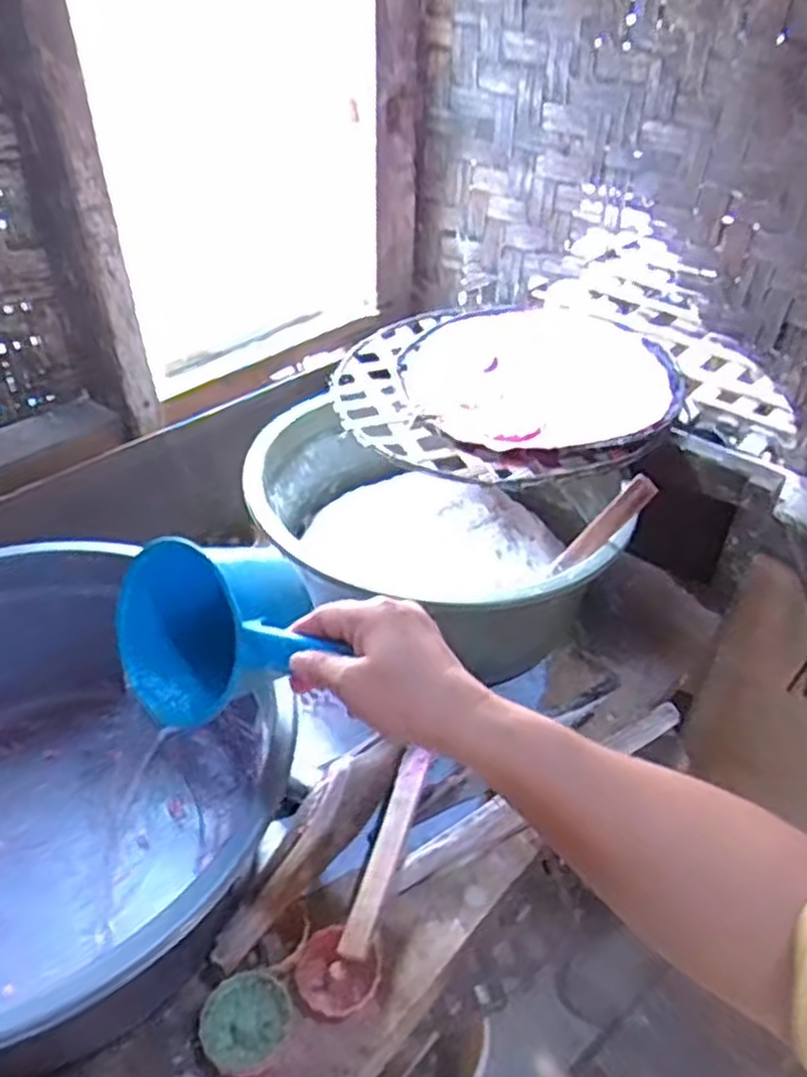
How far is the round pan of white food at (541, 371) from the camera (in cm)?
100.4
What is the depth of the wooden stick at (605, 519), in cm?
76.6
